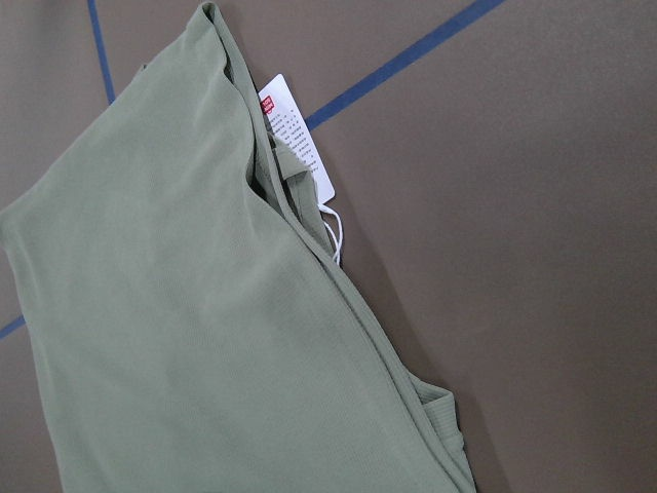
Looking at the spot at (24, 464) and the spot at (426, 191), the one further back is the spot at (24, 464).
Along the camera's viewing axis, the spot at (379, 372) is 26 cm out.
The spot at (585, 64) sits 23 cm from the camera.
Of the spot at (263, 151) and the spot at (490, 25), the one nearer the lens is the spot at (490, 25).
